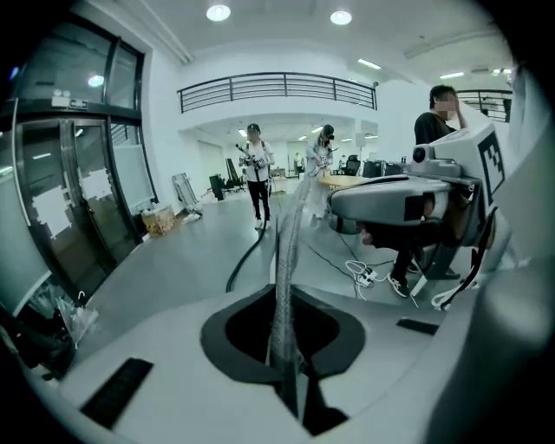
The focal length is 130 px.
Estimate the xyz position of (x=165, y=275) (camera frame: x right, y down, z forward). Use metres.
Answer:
(-1.374, 0.670, 1.248)

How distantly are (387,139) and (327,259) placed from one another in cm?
413.4

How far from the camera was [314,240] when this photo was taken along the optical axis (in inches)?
68.03

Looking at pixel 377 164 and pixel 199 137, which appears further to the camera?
pixel 199 137

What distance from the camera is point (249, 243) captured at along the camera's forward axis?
1.79 m

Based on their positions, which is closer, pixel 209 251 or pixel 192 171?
pixel 209 251

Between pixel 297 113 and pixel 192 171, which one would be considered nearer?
pixel 297 113

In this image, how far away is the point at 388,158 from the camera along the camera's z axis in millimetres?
2957

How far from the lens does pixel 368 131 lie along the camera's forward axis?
3818mm

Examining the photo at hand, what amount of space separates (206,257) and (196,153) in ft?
12.96

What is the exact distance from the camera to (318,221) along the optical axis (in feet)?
7.21

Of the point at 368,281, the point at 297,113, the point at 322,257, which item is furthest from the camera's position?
the point at 297,113

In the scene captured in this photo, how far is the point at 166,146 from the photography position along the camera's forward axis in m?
2.32

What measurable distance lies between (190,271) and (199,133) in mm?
4802

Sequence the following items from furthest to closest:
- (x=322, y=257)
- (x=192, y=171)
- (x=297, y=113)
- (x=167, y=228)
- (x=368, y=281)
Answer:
1. (x=192, y=171)
2. (x=297, y=113)
3. (x=167, y=228)
4. (x=322, y=257)
5. (x=368, y=281)

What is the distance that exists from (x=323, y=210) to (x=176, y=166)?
368.2cm

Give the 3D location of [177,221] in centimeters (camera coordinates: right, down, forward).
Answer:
(-235.5, 1.4, 265.5)

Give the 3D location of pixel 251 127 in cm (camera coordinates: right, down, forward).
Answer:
(-32.8, -118.8, 142.7)

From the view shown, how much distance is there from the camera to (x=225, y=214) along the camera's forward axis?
2828 millimetres

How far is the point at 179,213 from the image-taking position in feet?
9.59

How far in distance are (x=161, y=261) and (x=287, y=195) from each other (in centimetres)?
343.8

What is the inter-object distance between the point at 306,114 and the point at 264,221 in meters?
3.14

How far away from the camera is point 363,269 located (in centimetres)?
112.7
